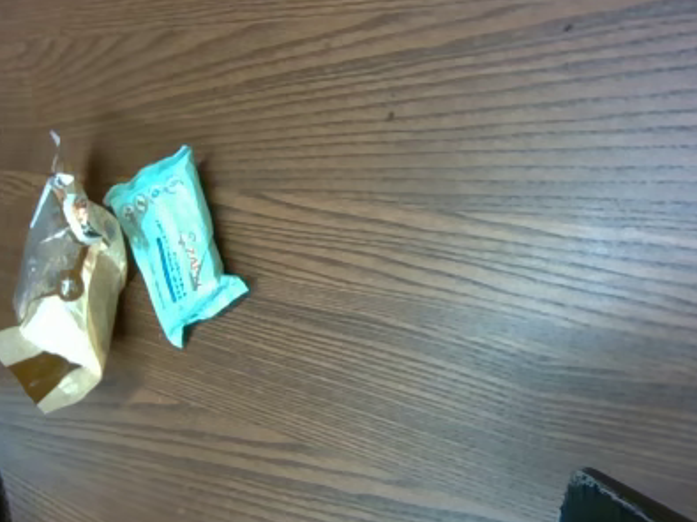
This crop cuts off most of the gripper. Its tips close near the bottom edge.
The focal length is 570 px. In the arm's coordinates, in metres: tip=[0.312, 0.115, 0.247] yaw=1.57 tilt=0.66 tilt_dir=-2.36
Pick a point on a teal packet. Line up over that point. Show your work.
Teal packet: at (157, 203)
Spot straight below the gripper: (504, 360)
Offset right in the picture ≈ -0.229 m
Offset up in the picture ≈ 0.102 m
Picture right, in the arm's axes = (cos(yaw), sin(yaw)) = (cos(1.57), sin(1.57)) = (0.001, 1.000)
Picture up, in the arm's axes = (-sin(yaw), cos(yaw)) = (-1.000, 0.001)
Move = offset right × picture right + offset up × picture up = -0.229 × (0.001, 1.000) + 0.102 × (-1.000, 0.001) = (-0.102, -0.229) m
New position = tip + move = (0.312, 0.115) + (-0.102, -0.229) = (0.210, -0.114) m
Distance to move = √((-0.102)² + (-0.229)²) = 0.251 m
Already lined up (within 0.02 m)? 0.251 ≥ 0.02, so no
